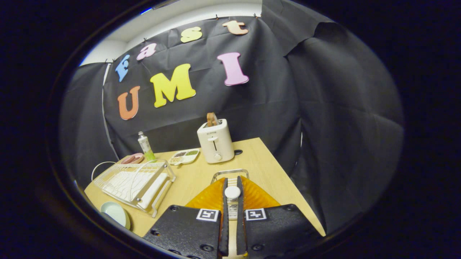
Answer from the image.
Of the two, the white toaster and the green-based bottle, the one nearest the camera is the white toaster.
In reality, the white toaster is 12 centimetres wide.
